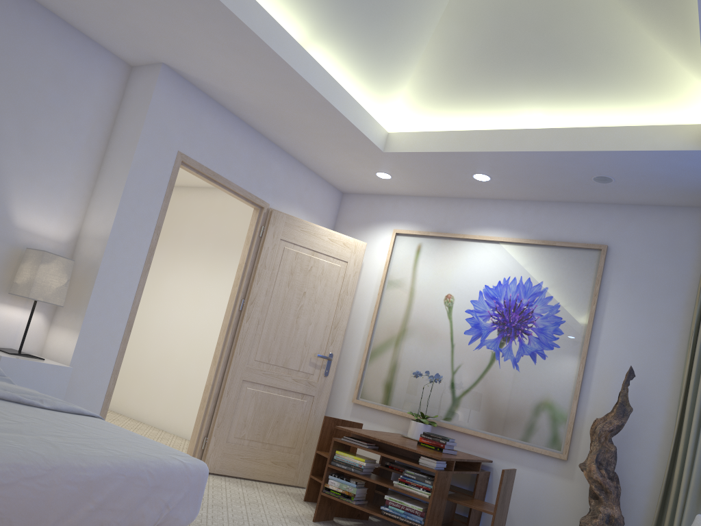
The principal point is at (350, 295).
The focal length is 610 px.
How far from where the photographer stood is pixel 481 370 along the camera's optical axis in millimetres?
4370

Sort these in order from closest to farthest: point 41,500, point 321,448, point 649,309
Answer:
point 41,500
point 649,309
point 321,448

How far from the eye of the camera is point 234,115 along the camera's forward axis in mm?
4262

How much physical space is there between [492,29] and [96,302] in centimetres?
281

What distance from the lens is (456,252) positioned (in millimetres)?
4706

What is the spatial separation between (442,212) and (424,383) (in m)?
1.37

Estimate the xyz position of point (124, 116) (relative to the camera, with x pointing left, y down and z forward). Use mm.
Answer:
(1411, -1122, 3792)

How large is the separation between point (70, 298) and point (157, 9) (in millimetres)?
1709

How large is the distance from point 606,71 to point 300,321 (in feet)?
8.80

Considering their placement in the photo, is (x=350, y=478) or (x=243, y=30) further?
(x=350, y=478)

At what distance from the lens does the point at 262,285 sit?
4.58m

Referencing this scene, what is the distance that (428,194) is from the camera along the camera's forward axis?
193 inches

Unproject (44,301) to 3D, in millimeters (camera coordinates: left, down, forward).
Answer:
(1675, 33, 3322)

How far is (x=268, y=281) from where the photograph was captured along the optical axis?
460 cm

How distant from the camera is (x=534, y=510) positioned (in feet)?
13.0

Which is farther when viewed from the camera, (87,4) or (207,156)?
(207,156)

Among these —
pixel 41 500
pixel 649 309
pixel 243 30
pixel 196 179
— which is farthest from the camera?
pixel 196 179

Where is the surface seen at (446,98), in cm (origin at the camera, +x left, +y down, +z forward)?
(-64, -130, 401)

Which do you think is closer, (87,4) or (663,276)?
(87,4)

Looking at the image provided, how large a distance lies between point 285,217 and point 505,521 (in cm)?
264

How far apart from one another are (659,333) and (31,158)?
3.92 metres

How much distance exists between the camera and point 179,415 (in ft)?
19.1

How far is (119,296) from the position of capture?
3.68m
